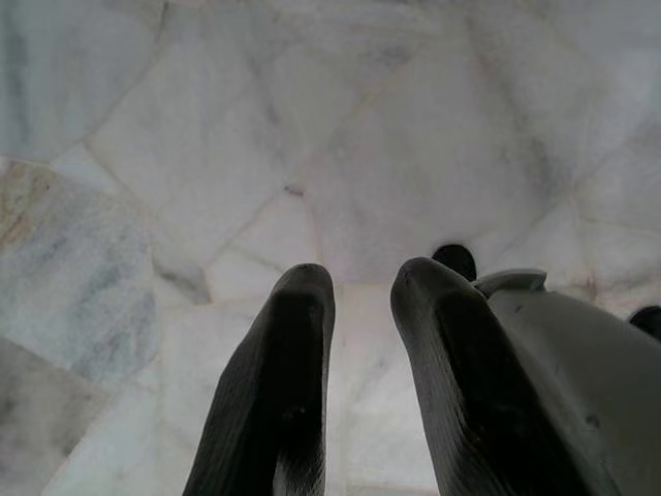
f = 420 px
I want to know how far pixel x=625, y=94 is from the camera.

24 in.

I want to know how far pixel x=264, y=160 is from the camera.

27 in.

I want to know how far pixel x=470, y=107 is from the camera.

25 in.

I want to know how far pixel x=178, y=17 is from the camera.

28 in.

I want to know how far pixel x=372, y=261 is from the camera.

26 in.

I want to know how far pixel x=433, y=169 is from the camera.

25 in.

